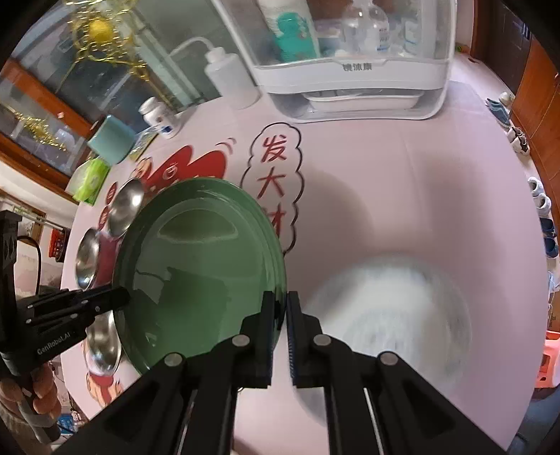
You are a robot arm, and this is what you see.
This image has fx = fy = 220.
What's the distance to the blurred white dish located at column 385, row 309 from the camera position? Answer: That's 180 mm.
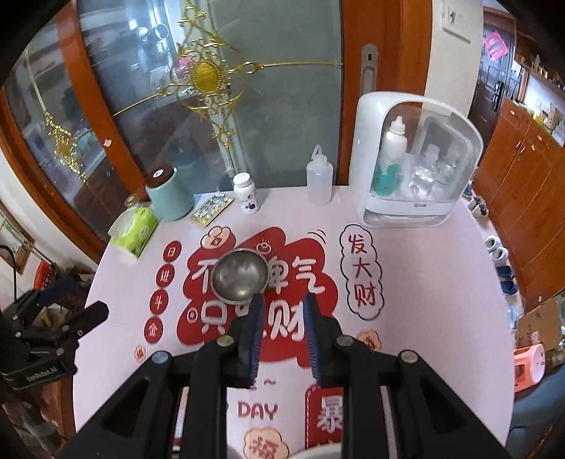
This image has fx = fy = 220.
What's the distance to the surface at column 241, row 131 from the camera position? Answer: That's 485 mm.
